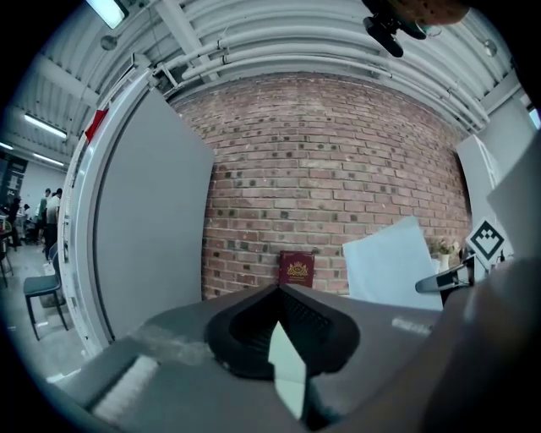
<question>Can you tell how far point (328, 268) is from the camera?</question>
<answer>58.0cm</answer>
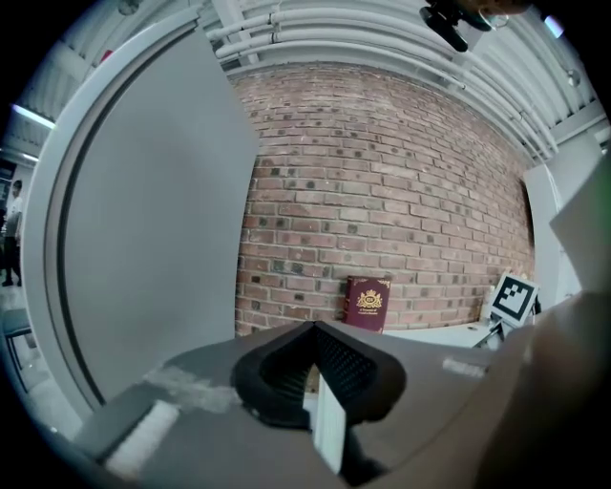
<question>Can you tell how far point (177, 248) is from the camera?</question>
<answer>24.5cm</answer>
